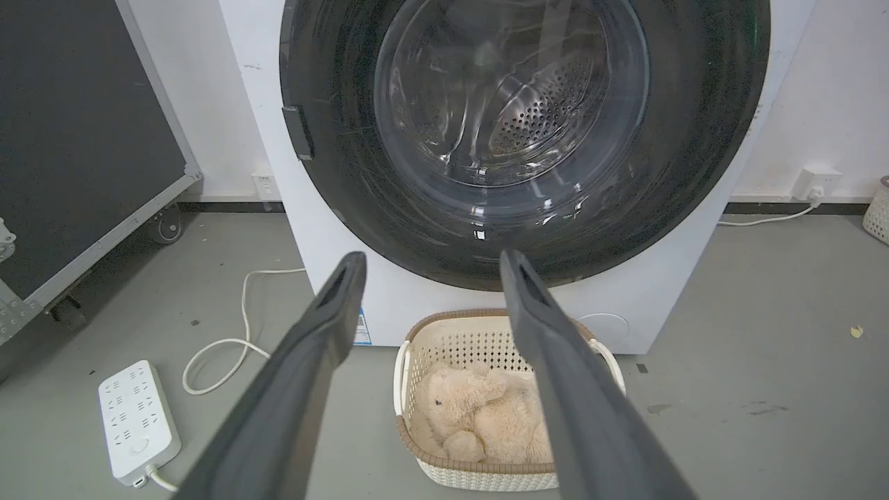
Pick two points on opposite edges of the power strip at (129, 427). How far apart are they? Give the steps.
Real size: about 11.3 cm
Opposite edges: (105, 436), (169, 413)
Size in the image = sqrt((169 - 105)^2 + (436 - 413)^2) = 68 px
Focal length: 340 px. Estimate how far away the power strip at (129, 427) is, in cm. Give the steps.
Depth = focal length * real size / size in the image = 340 * 11.3 / 68 = 56.5 cm
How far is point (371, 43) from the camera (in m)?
0.360
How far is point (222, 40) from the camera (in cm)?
85.7
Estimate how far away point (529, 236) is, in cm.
45.2
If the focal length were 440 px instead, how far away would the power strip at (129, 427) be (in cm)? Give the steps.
Depth = focal length * real size / size in the image = 440 * 11.3 / 68 = 73.1 cm
